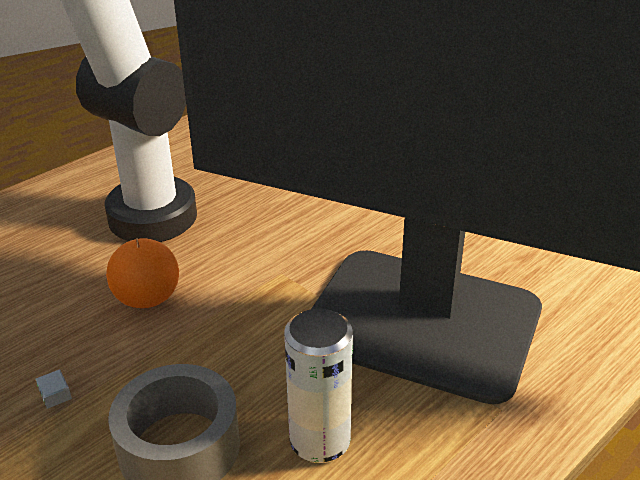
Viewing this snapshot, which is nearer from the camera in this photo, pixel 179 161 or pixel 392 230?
pixel 392 230

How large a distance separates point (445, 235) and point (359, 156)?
0.11 m

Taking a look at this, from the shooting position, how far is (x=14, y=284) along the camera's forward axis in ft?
2.87

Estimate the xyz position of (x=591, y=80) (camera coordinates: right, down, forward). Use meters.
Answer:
(0.207, -0.122, 0.603)

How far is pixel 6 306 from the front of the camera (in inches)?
33.21

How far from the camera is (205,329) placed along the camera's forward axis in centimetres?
81.0

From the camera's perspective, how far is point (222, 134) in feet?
2.56

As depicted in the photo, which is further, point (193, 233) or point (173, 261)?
point (193, 233)

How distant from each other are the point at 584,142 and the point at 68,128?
260.2 cm

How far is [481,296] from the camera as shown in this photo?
0.83 m

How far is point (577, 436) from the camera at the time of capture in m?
0.69

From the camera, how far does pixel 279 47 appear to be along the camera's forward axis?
0.70 meters

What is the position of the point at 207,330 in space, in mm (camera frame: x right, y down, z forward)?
(-115, 93, 809)

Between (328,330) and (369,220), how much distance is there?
373 millimetres

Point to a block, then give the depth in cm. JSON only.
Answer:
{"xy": [53, 389], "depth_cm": 72.3}

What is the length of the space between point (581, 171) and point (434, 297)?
8.39 inches

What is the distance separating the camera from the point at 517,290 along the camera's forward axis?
840 millimetres

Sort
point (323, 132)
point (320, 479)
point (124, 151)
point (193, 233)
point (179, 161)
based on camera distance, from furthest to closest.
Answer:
point (179, 161), point (193, 233), point (124, 151), point (323, 132), point (320, 479)
